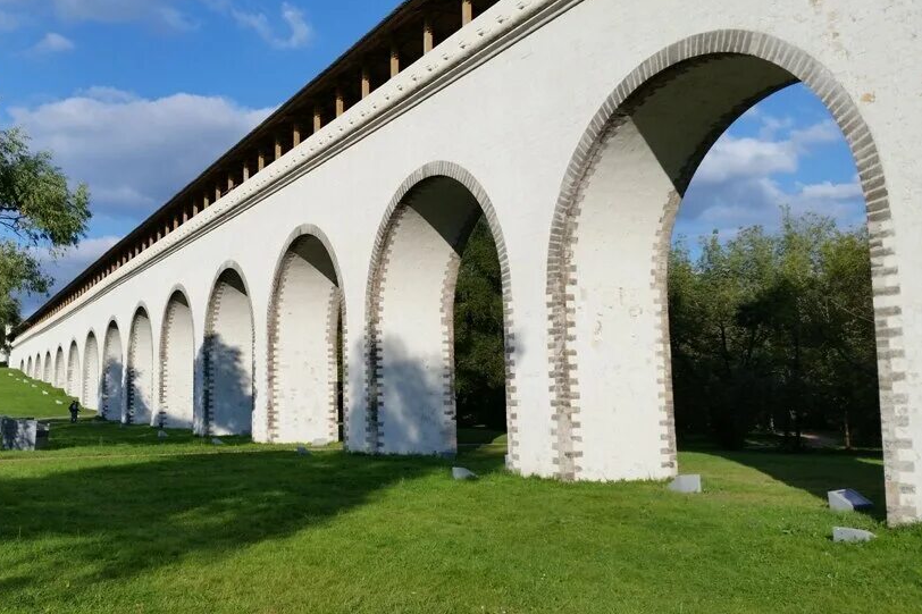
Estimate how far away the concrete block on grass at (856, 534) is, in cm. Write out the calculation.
Endpoints: (831, 533), (875, 536)
Physical size: about 35.7 cm
Size in the image = sqrt((875 - 831)^2 + (536 - 533)^2) = 44 px
Focal length: about 850 px
Distance = focal length * physical size / size in the image = 850 * 35.7 / 44 = 689.7 cm
